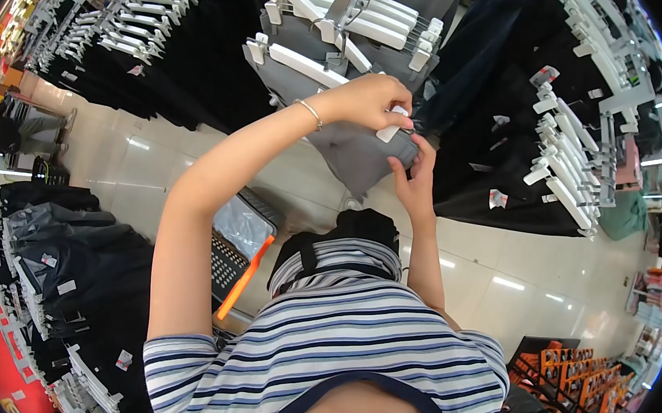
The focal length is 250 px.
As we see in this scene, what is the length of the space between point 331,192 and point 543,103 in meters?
1.33

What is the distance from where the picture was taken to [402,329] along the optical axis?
22.5 centimetres

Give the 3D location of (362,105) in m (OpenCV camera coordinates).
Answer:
(0.038, -0.120, 0.274)

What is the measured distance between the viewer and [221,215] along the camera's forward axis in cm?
126.2

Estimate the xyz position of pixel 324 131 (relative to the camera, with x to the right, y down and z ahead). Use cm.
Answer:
(-1.2, -14.6, 46.5)

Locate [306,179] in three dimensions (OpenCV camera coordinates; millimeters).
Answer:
(-155, -172, 1584)

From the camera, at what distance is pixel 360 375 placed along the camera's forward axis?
165 millimetres

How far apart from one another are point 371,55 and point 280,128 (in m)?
0.28

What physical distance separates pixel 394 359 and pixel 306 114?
27.5 centimetres

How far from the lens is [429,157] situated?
337 millimetres

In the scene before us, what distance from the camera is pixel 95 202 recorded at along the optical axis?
161.1 cm

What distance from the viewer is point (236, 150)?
0.794 feet

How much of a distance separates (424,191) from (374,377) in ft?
0.90

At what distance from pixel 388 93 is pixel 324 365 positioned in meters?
0.30

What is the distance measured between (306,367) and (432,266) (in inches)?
11.51

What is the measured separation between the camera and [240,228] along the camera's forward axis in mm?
1266

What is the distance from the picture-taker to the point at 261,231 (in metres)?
1.30

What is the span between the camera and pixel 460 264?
146.1cm
